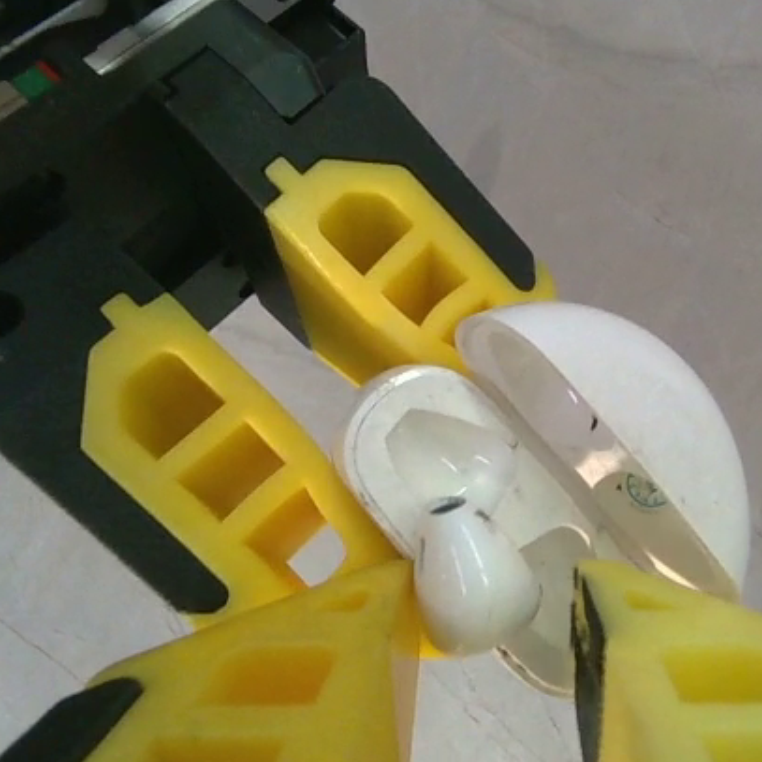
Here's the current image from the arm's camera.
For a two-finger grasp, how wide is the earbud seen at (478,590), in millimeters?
about 12 millimetres
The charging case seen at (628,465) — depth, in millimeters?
about 86 millimetres
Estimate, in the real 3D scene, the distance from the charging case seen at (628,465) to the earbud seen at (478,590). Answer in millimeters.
about 22 millimetres
